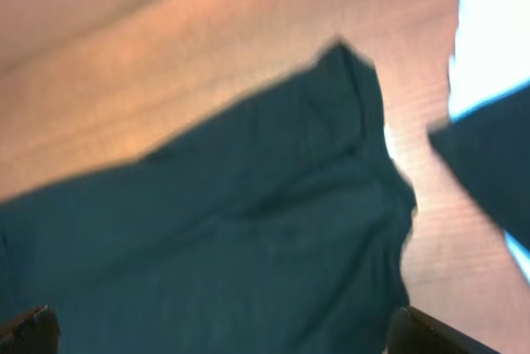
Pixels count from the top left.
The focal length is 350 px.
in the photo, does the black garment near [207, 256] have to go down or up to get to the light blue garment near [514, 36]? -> up
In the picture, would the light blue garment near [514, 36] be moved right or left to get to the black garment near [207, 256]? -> left
